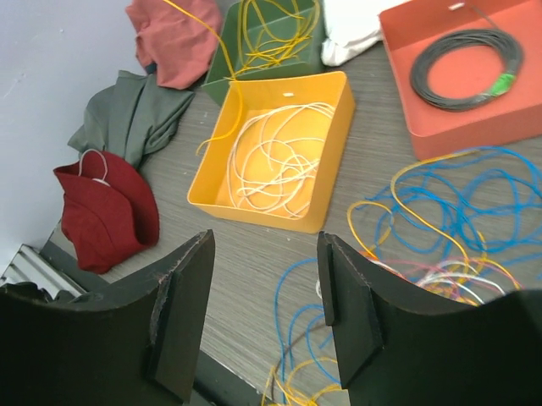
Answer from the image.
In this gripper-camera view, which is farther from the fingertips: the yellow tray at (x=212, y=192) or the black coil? black coil
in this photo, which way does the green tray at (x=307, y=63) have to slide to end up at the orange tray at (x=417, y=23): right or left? right
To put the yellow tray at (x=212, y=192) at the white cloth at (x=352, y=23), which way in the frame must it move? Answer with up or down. up
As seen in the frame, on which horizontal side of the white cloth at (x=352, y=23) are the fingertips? left
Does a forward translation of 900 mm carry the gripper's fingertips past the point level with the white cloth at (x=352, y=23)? Yes.
